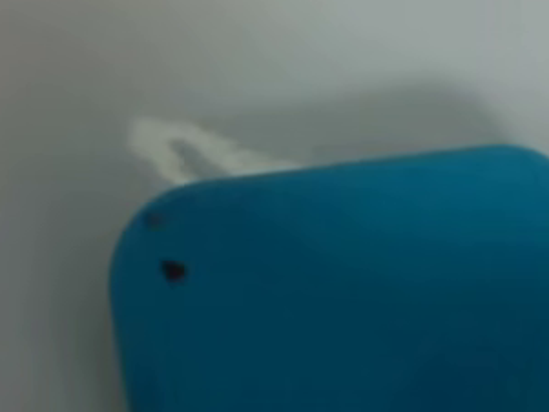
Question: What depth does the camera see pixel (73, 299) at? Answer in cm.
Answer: The depth is 13.3 centimetres.

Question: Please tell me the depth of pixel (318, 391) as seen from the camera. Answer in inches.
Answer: It's 4.5 inches away.

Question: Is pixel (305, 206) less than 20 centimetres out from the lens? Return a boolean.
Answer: True

